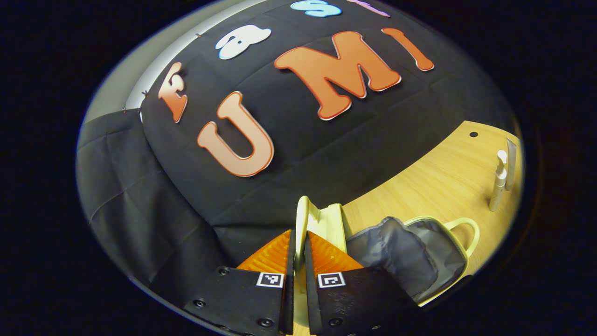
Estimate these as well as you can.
what is distance of the spot at pixel (330, 75) to the camera -> 42.2 cm
what is distance of the spot at pixel (269, 217) to the camera -> 71.6 cm
what is distance of the spot at pixel (328, 89) to the camera -> 44.9 cm
